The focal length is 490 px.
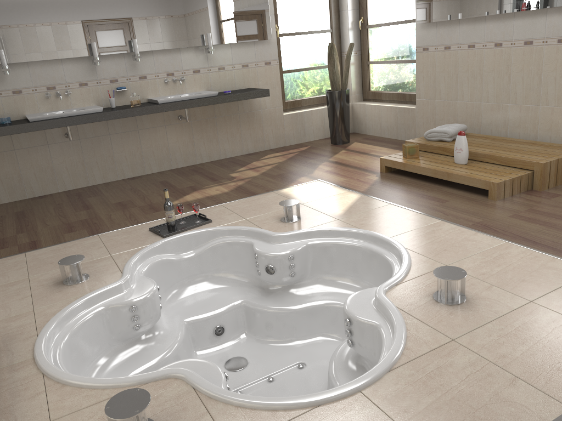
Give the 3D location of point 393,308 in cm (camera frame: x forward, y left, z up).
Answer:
(224, -52, -45)

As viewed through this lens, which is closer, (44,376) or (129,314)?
(44,376)

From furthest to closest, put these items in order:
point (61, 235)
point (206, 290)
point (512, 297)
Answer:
1. point (61, 235)
2. point (206, 290)
3. point (512, 297)

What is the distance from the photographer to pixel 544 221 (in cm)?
310

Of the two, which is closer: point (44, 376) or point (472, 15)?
point (44, 376)

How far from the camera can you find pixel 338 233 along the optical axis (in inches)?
128

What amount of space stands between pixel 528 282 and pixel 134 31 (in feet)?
14.2

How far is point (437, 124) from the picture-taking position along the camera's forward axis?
17.6 ft

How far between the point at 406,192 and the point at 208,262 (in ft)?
5.50

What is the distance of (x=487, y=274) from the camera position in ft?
8.19

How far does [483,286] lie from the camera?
93.9 inches

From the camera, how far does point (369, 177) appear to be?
175 inches

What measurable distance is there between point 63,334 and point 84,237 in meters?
1.34

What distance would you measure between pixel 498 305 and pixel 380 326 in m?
0.54

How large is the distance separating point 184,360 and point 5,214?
3.18 metres

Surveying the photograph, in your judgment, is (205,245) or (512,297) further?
(205,245)

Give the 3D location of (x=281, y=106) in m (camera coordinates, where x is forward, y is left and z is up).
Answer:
(6.08, -0.01, 1.31)

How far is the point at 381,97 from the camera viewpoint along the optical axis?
6.29 meters

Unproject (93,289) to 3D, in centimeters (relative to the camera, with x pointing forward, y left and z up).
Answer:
(278, 107, -45)

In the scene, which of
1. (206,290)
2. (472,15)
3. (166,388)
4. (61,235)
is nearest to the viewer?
(166,388)

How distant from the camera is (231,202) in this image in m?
4.14

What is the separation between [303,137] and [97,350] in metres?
4.26

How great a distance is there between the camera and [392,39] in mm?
5919
